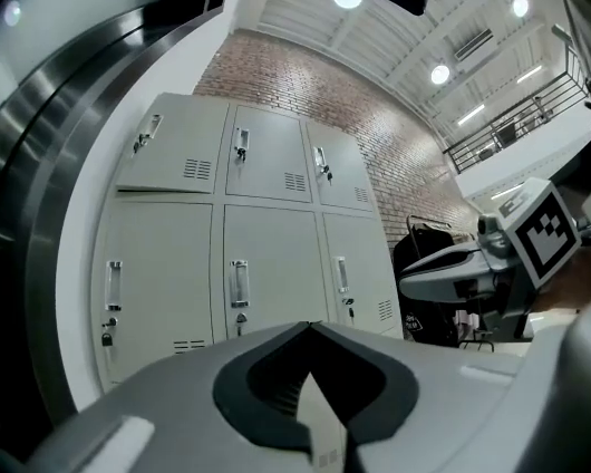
1. Does point x=205, y=221 appear deeper in the image than point x=347, y=199? Format: JSON
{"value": false}
2. Along the viewing direction, how far away is point x=320, y=201? In millimeters, please. Format: JSON
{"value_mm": 536}
3. Give the depth of point x=245, y=249 relative to the camera. In millimeters, please. Format: JSON
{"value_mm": 399}
4. Calculate the distance from point x=210, y=327 to point x=399, y=146. In millimeters, please. Format: JSON
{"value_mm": 2776}
